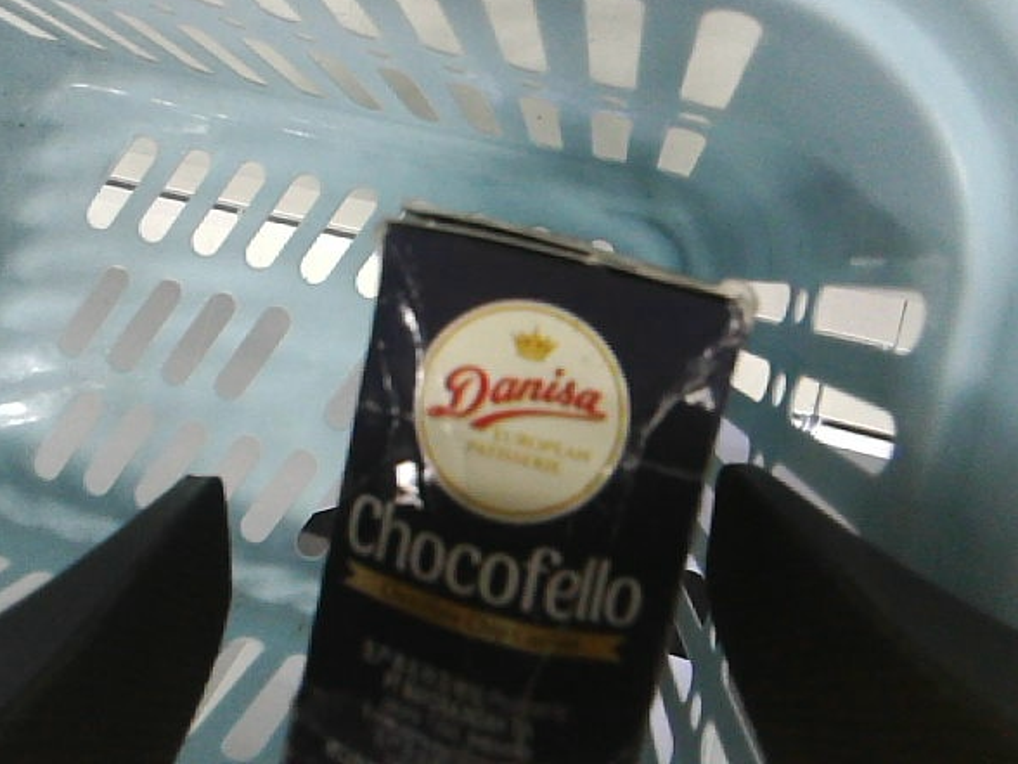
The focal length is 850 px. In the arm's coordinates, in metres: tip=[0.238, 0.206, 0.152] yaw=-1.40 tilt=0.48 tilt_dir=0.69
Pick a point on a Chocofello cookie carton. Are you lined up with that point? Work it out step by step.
Chocofello cookie carton: at (546, 383)
Spot straight below the gripper: (468, 536)
Gap right in the picture ≈ 0.014 m
Gap up in the picture ≈ 0.023 m
Picture right, in the arm's axes = (cos(yaw), sin(yaw)) = (cos(-1.40), sin(-1.40)) = (0.170, -0.985)
Picture up, in the arm's axes = (-sin(yaw), cos(yaw)) = (0.985, 0.170)
Move = gap right × picture right + gap up × picture up = 0.014 × (0.170, -0.985) + 0.023 × (0.985, 0.170) = (0.025, -0.010) m
New position = tip + move = (0.238, 0.206) + (0.025, -0.010) = (0.263, 0.196) m
Length of the move = √(0.025² + (-0.010)²) = 0.027 m
Lined up (within 0.02 m)? 0.027 ≥ 0.02, so no
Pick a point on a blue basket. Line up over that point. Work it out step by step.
Blue basket: at (173, 130)
Spot straight below the gripper: (468, 536)
Gap right in the picture ≈ -0.118 m
Gap up in the picture ≈ 0.092 m
Picture right, in the arm's axes = (cos(yaw), sin(yaw)) = (cos(-1.40), sin(-1.40)) = (0.170, -0.985)
Picture up, in the arm's axes = (-sin(yaw), cos(yaw)) = (0.985, 0.170)
Move = gap right × picture right + gap up × picture up = -0.118 × (0.170, -0.985) + 0.092 × (0.985, 0.170) = (0.071, 0.132) m
New position = tip + move = (0.238, 0.206) + (0.071, 0.132) = (0.309, 0.338) m
Length of the move = √(0.071² + 0.132²) = 0.150 m
Already lined up (within 0.02 m)? 0.150 ≥ 0.02, so no
